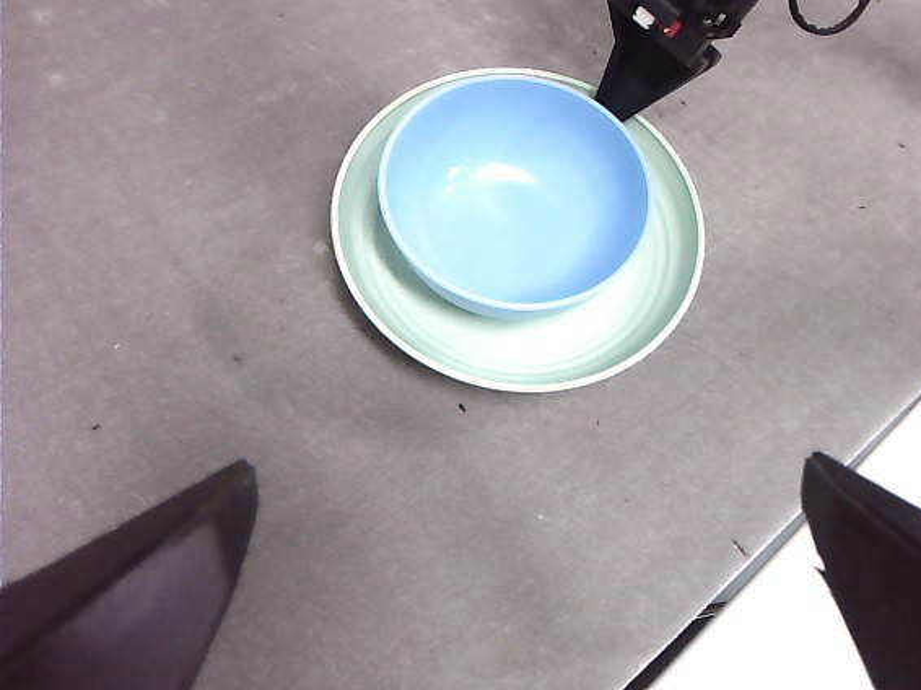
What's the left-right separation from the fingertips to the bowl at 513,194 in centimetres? Something like 1.3 centimeters left.
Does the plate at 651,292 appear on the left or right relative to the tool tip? Right, I think.
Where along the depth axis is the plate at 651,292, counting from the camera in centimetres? 44.1 centimeters from the camera.
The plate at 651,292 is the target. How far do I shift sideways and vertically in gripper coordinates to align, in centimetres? Move 7.0 centimeters right and 7.9 centimeters down.
